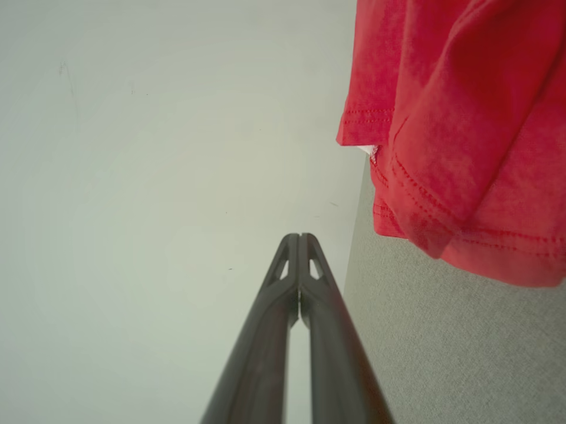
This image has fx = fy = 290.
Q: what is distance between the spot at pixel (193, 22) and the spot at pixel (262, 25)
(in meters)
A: Close to 0.113 m.
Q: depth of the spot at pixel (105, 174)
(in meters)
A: About 0.608 m from the camera.
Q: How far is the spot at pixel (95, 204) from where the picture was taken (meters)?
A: 0.639 m or so.
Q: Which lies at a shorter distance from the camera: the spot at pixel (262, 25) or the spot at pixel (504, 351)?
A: the spot at pixel (504, 351)
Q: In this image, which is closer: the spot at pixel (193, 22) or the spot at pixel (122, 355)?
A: That would be the spot at pixel (193, 22).
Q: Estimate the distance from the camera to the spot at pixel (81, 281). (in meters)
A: 0.732 m from the camera.
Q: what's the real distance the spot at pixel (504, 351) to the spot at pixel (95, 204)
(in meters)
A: Close to 0.718 m.
